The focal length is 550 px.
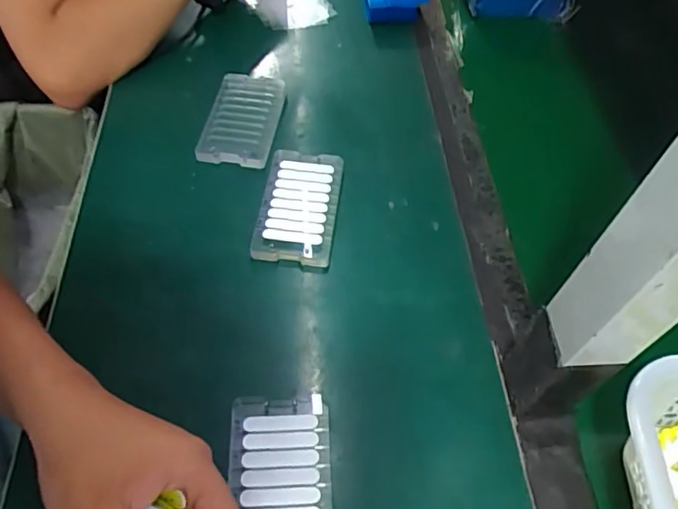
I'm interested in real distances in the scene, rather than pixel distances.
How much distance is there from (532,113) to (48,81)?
2.036 feet

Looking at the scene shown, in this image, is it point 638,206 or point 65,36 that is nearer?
point 638,206

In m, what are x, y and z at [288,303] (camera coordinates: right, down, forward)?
(-0.041, 0.040, 0.449)

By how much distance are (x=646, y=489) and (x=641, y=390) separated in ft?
0.199

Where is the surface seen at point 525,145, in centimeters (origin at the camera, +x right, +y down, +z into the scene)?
(27.9, -16.2, 82.4)

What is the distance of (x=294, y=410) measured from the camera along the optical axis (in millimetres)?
389

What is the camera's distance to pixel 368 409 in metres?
0.400

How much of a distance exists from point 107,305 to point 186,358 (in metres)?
0.079

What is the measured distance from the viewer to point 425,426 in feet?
1.288

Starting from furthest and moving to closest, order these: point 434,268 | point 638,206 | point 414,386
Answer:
point 434,268, point 414,386, point 638,206

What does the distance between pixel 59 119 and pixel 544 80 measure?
668 mm

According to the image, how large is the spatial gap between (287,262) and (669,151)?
0.305 m

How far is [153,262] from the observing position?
46.7 cm

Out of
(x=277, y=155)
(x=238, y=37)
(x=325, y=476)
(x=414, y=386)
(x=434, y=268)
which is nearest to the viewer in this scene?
(x=325, y=476)

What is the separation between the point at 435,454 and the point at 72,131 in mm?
664

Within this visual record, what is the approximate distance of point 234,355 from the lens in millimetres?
426

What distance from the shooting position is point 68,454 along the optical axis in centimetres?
28.5

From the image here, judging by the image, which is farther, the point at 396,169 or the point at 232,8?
the point at 232,8

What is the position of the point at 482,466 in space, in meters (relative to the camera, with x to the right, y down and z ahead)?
(0.099, 0.145, 0.379)

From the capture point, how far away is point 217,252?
0.477 m

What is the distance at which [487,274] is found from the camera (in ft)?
1.558

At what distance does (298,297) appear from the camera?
1.483 feet

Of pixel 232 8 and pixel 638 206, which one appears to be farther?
pixel 232 8
